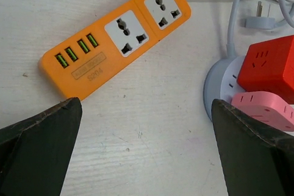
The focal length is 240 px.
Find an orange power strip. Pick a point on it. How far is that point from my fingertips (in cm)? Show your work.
Where the fingertips would meet: at (145, 104), depth ≈ 14.9 cm
Orange power strip: at (116, 38), depth ≈ 21.8 cm
Forward = object depth - fingertip depth = 21.8 - 14.9 = 6.9 cm
Right of the fingertips ≈ -2.9 cm
Down from the fingertips ≈ -5.2 cm
Distance = sqrt(forward^2 + right^2 + down^2) = sqrt(6.9^2 + (-2.9)^2 + (-5.2)^2) = 9.1 cm
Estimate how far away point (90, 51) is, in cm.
20.6
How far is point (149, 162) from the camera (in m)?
0.261
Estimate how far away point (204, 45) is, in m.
0.308
